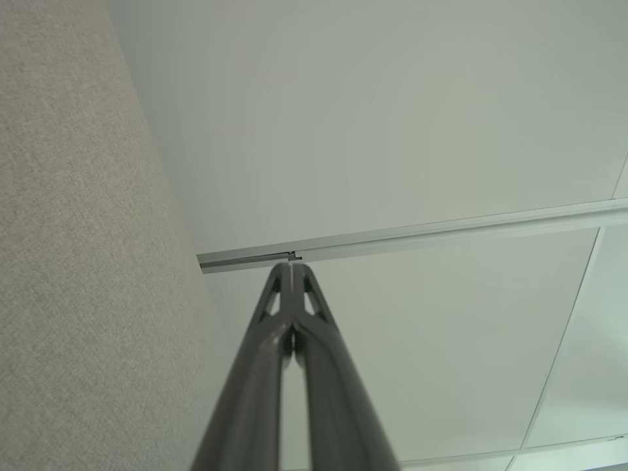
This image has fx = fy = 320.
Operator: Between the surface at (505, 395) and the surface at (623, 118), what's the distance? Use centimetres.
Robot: about 94.5 centimetres
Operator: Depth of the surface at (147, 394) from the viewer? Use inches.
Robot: about 9.8 inches
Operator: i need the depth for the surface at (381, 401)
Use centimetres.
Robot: about 107.9 centimetres
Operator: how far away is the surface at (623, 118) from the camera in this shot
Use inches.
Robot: about 26.8 inches
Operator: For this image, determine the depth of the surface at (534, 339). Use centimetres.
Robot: about 100.2 centimetres
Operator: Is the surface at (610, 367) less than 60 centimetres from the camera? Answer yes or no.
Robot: no
